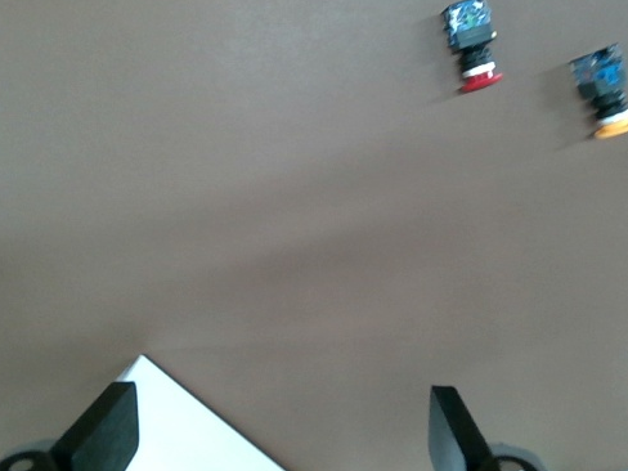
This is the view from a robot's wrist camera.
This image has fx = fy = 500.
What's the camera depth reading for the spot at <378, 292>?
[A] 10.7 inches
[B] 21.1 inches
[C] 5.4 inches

[B]

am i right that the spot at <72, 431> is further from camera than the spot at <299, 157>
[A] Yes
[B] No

[B]

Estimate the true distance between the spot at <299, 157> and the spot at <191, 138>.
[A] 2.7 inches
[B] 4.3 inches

[B]

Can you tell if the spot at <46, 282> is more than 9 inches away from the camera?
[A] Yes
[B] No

[A]

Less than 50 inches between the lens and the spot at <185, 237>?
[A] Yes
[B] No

[A]

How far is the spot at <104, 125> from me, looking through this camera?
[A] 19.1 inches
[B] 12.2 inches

[A]

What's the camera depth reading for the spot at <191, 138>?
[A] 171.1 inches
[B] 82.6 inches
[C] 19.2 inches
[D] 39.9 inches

[C]

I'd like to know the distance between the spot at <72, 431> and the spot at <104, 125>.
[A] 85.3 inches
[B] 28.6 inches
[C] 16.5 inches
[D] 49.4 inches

[C]

